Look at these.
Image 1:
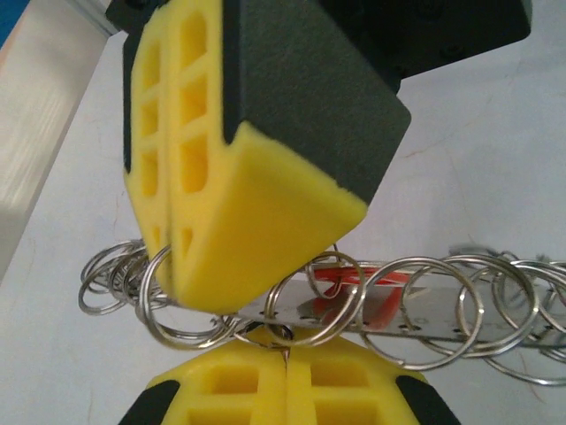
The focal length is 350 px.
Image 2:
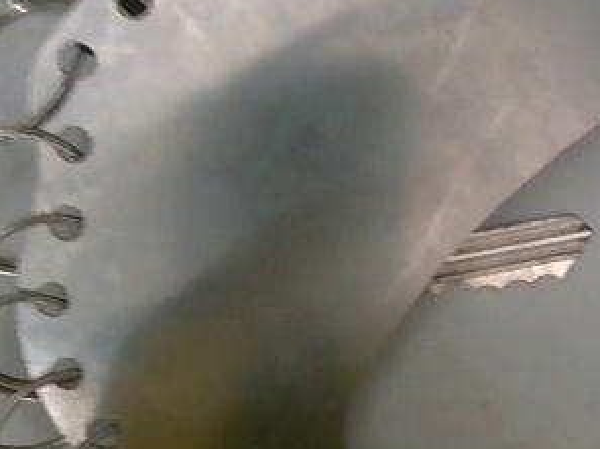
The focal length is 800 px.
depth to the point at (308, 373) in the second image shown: 99 millimetres
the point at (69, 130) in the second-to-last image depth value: 620 millimetres
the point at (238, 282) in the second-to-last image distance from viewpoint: 71 millimetres
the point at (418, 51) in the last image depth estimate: 92 millimetres
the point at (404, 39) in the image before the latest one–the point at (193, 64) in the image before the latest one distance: 57 millimetres
